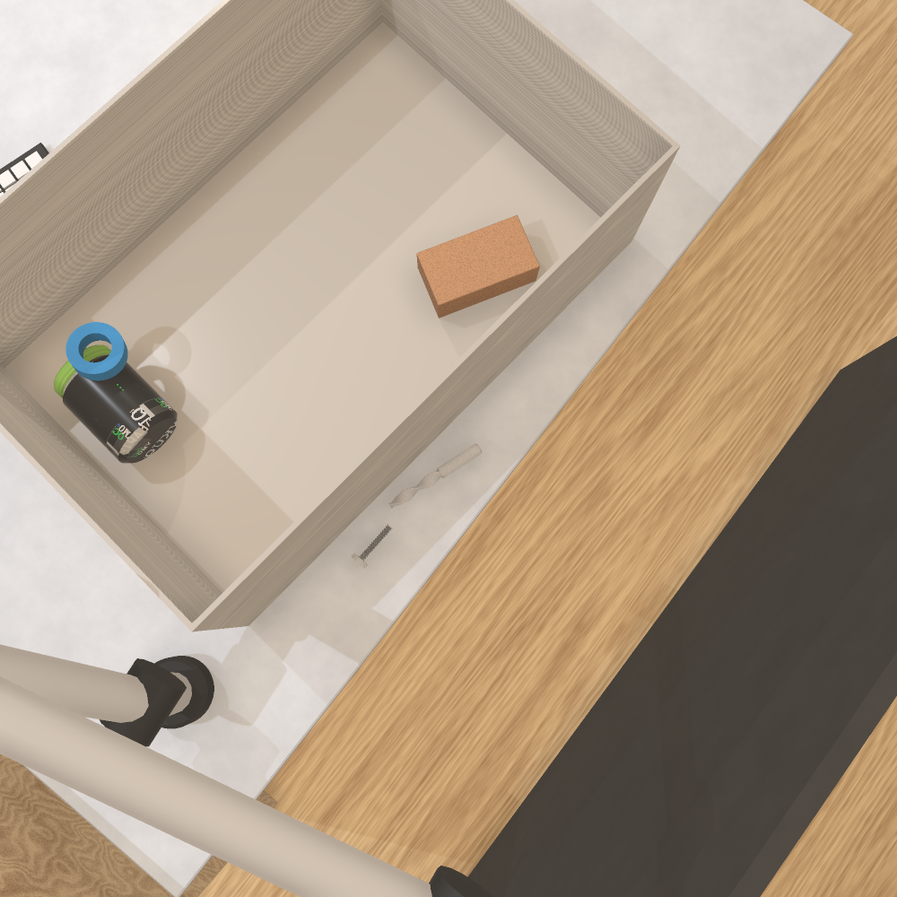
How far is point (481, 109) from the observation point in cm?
106.5

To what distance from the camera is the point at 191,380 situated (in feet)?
3.315

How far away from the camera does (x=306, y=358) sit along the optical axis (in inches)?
39.96

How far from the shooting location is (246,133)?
1.036 meters

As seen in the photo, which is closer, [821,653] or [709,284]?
[821,653]

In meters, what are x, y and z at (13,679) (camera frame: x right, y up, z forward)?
(-0.321, -0.170, 0.675)

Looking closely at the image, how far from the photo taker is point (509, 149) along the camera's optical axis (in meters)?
1.057

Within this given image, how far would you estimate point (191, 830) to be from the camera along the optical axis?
582mm

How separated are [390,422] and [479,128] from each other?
361 millimetres

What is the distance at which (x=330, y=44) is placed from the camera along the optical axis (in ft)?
3.391

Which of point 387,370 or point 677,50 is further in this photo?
point 677,50

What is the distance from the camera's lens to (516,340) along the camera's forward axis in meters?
0.928

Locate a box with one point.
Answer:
(477,266)

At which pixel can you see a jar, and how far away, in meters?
(117, 408), 0.926 meters

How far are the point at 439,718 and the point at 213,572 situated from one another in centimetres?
83.1

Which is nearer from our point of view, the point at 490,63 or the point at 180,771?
the point at 180,771

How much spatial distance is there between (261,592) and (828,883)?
4.314 ft

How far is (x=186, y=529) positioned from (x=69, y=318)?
0.274 metres

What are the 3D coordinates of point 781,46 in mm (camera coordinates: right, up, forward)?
(394, 475, 1083)
